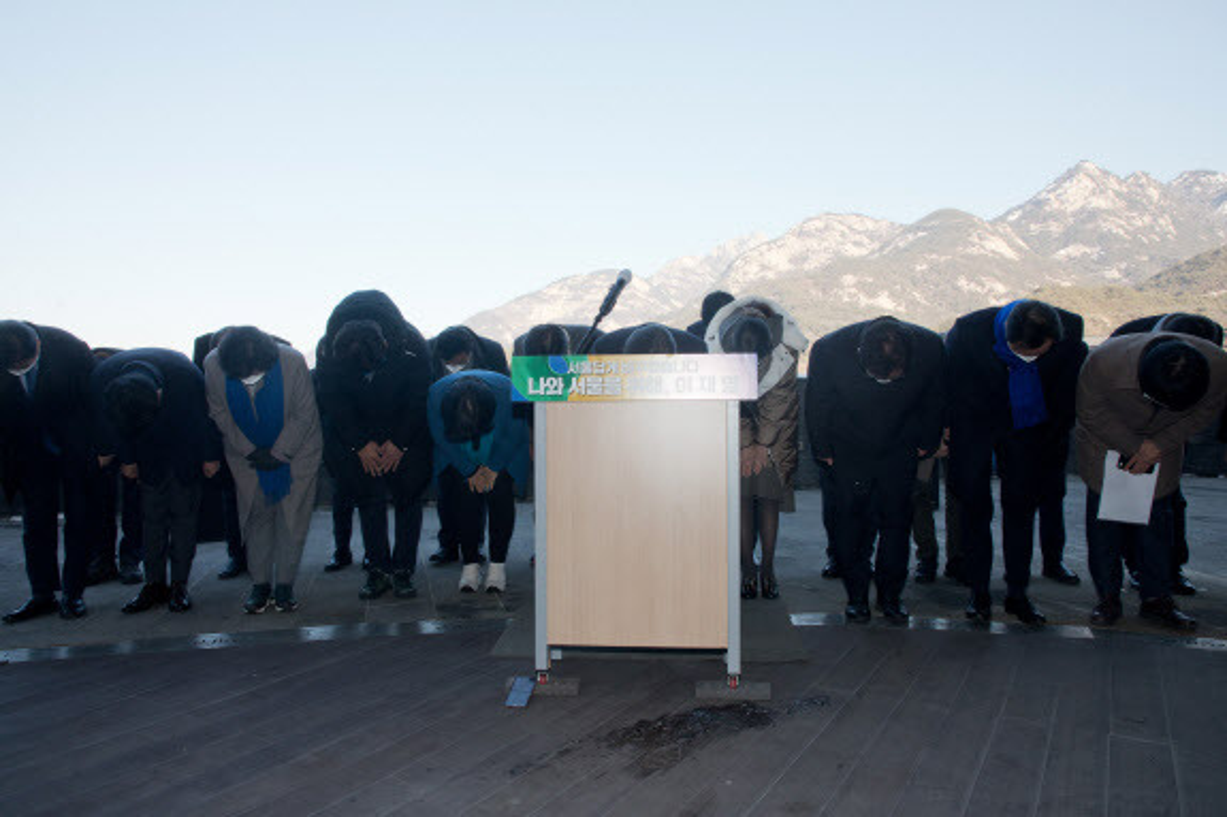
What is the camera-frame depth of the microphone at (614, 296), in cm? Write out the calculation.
Edges: (629, 269), (596, 325)
True span across the line of sight ≈ 23.9 cm
Span in pixels = sqrt((629 - 596)^2 + (325 - 269)^2) = 65 px
Focal length ≈ 830 px
Depth = focal length * true span / span in pixels = 830 * 23.9 / 65 = 305.2 cm
